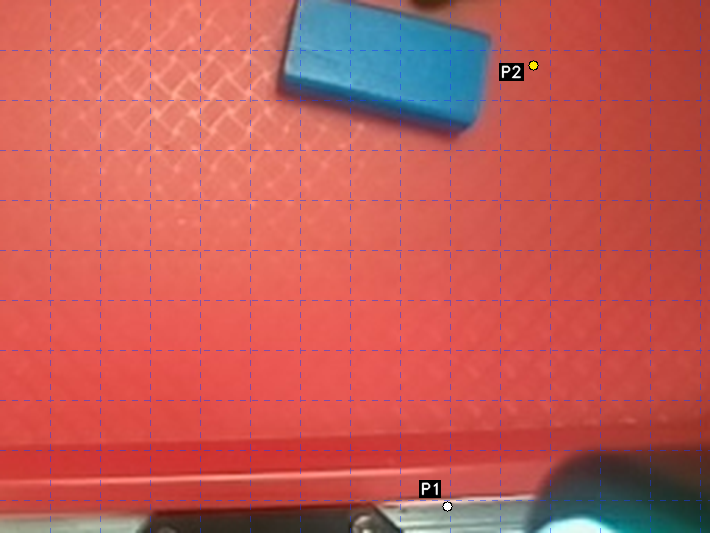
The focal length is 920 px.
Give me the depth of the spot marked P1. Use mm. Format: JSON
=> {"value_mm": 296}
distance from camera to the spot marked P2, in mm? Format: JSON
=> {"value_mm": 308}
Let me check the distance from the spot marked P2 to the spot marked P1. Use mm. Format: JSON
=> {"value_mm": 144}
